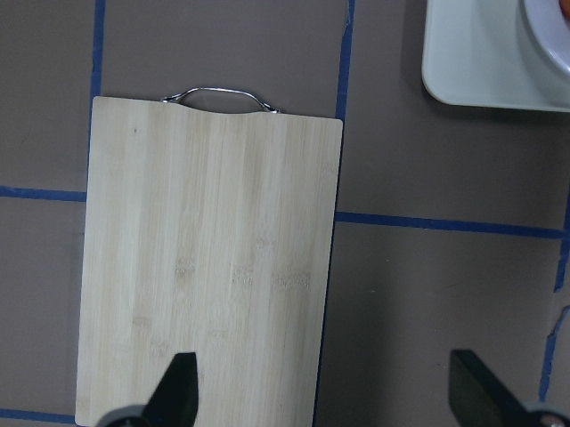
the wooden cutting board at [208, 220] offset from the fingertips along pointing direction (centimeters) ... 24.5
TCP centering move for the metal handle (centimeters) ... 11.7 left, then 14.5 up
the wooden cutting board vertical misalignment, end effector frame (centimeters) ... 2.7 up
delta to the round plate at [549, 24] (gripper frame) (centimeters) ... 23.4 right, then 21.2 up, then 24.7 forward
